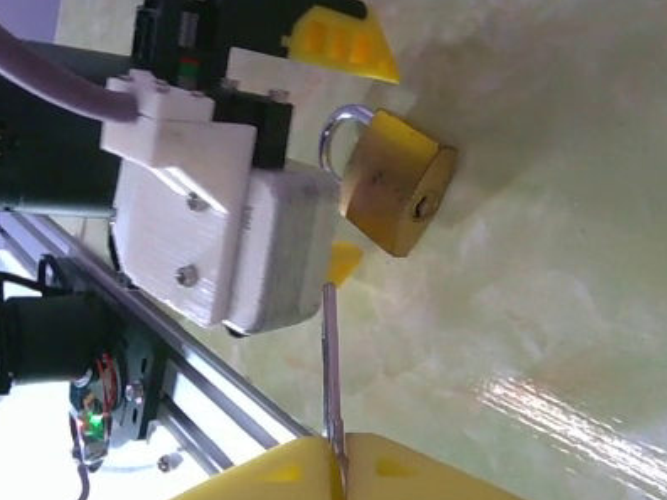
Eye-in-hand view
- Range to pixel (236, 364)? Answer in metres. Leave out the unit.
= 0.357
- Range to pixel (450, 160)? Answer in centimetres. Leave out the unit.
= 24.7
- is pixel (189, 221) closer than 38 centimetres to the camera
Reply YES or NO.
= YES
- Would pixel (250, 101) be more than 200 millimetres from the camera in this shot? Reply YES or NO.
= NO
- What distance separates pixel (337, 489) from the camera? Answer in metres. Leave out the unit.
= 0.077
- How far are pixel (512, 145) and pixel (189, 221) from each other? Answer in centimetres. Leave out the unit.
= 12.7
